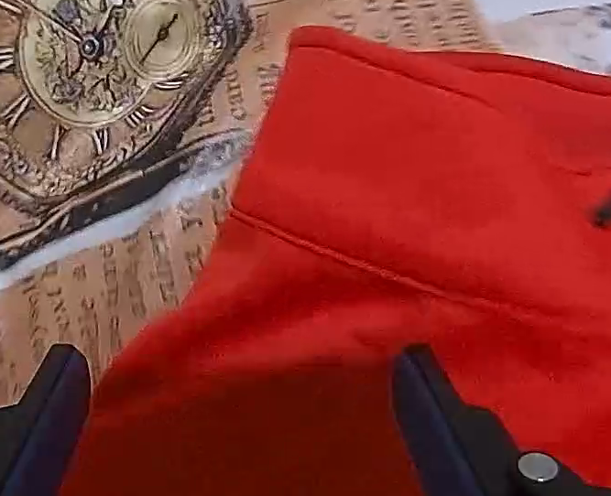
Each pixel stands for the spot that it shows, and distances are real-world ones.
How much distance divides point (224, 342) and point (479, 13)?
144 mm

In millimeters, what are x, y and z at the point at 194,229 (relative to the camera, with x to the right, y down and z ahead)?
(-34, -6, 173)

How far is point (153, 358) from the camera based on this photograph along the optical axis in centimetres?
14.6

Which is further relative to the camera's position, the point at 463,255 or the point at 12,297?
the point at 12,297

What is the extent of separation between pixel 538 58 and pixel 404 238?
0.313 ft

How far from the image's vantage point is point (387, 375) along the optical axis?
13.7 cm

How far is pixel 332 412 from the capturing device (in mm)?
138

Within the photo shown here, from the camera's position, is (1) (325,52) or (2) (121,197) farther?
(2) (121,197)

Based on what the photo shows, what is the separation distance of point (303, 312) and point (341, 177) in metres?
0.03

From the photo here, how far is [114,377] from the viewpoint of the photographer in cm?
15.0

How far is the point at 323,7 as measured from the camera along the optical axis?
0.644 ft

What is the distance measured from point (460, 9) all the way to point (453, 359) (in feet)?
0.41

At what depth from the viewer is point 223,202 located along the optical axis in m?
0.17

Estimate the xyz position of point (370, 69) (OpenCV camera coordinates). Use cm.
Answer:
(1.7, -4.5, 13.6)

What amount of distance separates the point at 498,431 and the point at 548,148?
0.09 meters

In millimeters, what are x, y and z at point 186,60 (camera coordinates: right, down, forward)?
(-44, -70, 200)

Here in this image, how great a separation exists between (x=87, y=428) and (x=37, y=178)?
9.8 centimetres

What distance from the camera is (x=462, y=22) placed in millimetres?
185

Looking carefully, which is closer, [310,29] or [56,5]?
[310,29]

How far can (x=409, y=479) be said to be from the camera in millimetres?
136

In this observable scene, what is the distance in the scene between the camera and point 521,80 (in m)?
0.15
